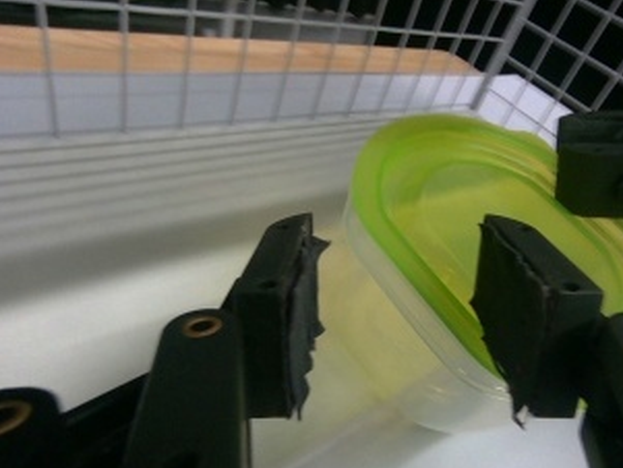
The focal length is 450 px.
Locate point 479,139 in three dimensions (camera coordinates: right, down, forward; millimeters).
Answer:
(63, -36, 164)

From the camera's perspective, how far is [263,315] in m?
0.07

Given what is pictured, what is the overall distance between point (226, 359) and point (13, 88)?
203mm

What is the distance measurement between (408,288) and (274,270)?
34 millimetres

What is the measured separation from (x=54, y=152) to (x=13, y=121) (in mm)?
25

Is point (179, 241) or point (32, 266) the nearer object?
point (32, 266)

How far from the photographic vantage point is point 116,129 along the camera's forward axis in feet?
0.67

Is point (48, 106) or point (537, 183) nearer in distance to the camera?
point (537, 183)

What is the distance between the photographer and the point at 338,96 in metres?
0.30

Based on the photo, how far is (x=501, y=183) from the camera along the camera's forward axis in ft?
0.54

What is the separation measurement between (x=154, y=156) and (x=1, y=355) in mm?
100

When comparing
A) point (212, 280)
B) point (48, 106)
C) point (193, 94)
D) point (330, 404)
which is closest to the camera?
point (330, 404)

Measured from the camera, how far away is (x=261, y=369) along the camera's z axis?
7.8 centimetres

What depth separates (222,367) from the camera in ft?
0.21

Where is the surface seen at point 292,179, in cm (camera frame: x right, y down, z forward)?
(-0.8, -2.6, 21.5)

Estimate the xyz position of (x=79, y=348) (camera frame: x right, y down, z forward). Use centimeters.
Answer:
(-6.5, 3.2, 13.2)

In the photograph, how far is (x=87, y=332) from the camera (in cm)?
13.7

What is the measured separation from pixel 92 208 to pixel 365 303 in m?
0.11

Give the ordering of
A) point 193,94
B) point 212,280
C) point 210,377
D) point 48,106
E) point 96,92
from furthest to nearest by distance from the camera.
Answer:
point 193,94 > point 96,92 > point 48,106 > point 212,280 > point 210,377

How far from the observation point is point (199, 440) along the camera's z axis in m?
0.05

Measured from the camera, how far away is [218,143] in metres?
0.22

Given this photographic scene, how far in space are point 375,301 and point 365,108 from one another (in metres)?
0.16

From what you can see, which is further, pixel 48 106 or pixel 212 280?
pixel 48 106
